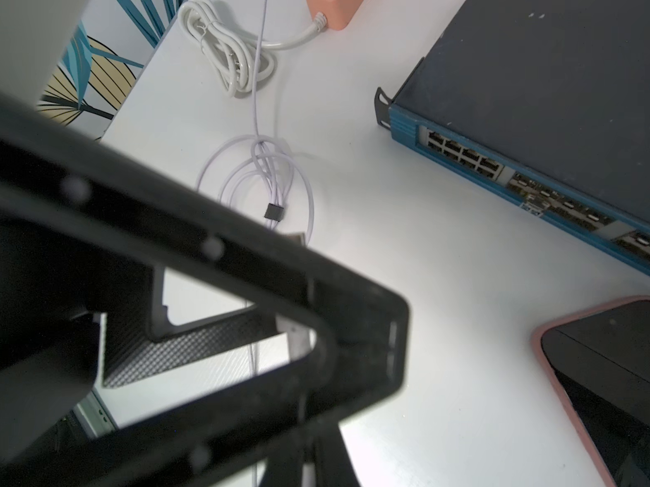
<question>What forward advance puts the fingertips level with the phone, in meters? Tell me briefly.</question>
<answer>0.062m or so.</answer>
<question>Quick one: is the phone leftward of the tool tip?</question>
<answer>No.</answer>
